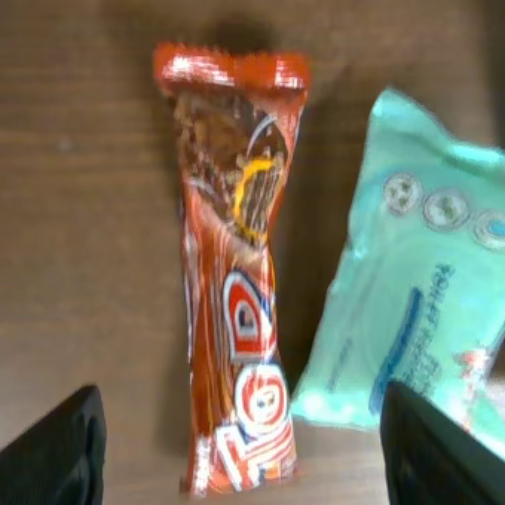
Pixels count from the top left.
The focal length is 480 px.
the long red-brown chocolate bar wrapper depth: 15.3 cm
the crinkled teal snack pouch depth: 14.4 cm
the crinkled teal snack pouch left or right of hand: right
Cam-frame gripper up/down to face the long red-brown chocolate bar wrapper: up
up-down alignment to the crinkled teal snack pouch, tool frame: 1.3 cm up
